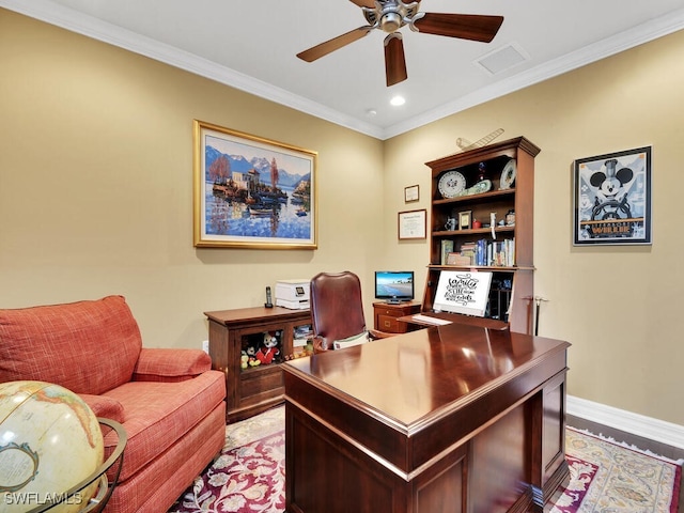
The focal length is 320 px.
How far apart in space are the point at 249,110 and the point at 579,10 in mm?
2620

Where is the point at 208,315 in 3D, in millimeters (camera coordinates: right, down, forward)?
(-1106, 493, 2678)

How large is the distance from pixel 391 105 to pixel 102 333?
3265 millimetres

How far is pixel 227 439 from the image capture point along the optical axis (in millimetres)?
2219

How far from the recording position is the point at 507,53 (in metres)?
2.60

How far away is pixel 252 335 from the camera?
2.66 meters

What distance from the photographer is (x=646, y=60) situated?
2.30 meters

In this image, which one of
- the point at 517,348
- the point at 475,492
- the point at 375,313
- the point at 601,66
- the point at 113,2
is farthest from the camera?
the point at 375,313

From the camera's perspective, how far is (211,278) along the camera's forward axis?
2.81m

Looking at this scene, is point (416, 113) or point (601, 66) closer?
point (601, 66)

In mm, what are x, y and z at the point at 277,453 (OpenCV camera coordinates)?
(-413, 1258, 2057)

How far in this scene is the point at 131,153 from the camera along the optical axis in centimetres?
243

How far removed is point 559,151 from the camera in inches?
106

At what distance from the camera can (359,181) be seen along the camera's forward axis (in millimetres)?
3939

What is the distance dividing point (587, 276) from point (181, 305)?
10.7ft

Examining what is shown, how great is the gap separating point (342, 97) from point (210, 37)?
4.43 ft

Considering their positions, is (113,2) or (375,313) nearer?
(113,2)

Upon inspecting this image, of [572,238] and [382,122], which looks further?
[382,122]

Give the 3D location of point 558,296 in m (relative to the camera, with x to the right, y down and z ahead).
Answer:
(1.82, 0.34, 2.71)

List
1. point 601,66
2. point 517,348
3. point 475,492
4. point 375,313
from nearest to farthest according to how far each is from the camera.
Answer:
point 475,492, point 517,348, point 601,66, point 375,313

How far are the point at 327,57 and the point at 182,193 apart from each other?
1650mm

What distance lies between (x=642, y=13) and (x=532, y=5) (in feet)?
2.51

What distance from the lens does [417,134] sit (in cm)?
379
